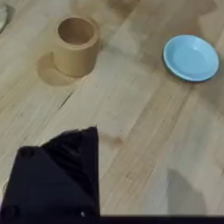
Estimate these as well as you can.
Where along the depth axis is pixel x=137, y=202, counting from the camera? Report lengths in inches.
Close to 12.8 in.
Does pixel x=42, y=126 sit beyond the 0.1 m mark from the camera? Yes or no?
Yes.
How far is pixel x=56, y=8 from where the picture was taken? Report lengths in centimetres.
44.1 cm from the camera.
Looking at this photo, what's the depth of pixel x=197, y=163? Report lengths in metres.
Estimated at 0.357 m.
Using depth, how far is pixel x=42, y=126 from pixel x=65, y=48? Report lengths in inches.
Just about 3.8 in.
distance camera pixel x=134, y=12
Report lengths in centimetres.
Looks like 45.8 cm.
